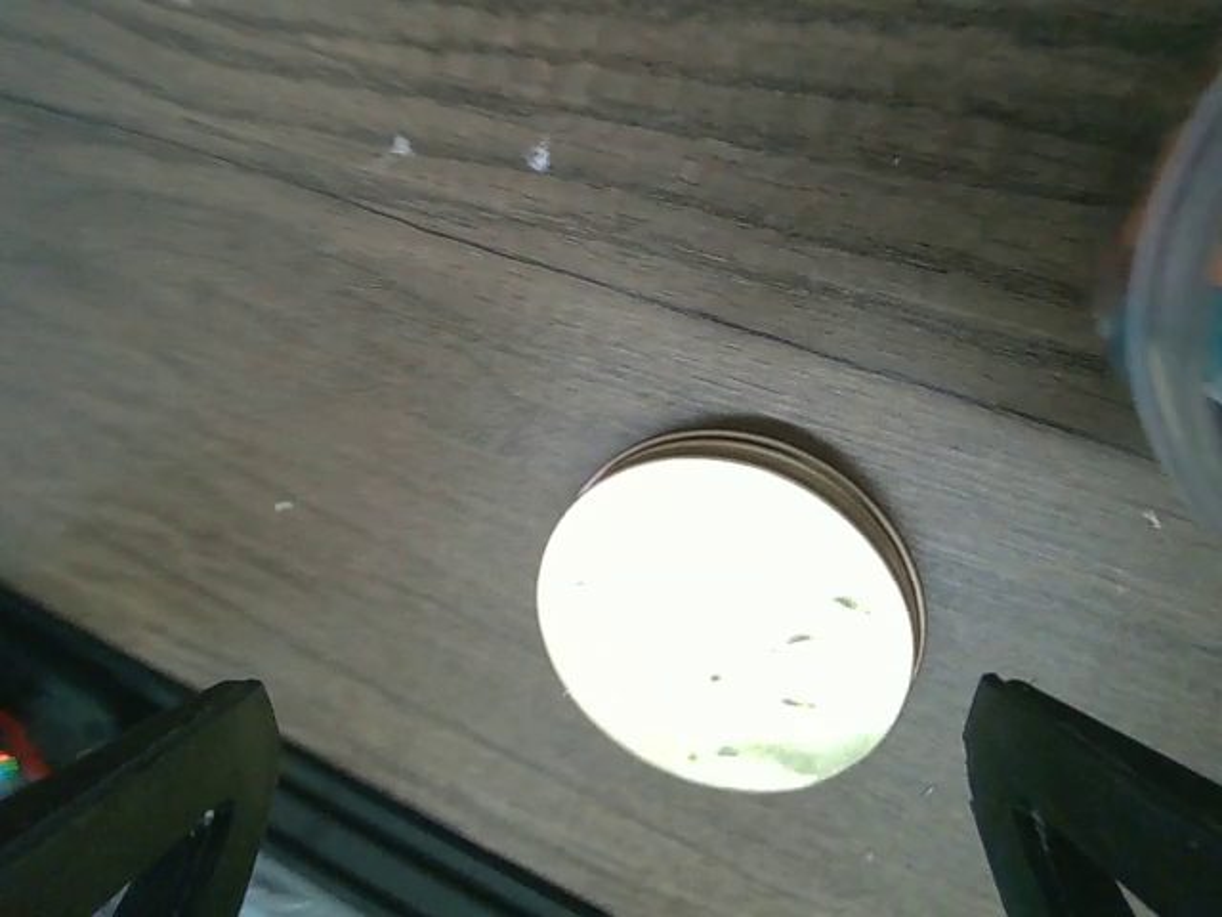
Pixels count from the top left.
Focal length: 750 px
- camera-to-round lid at 726,621 distance: 15.6cm
- the round lid at 726,621 physical width: 7.9cm
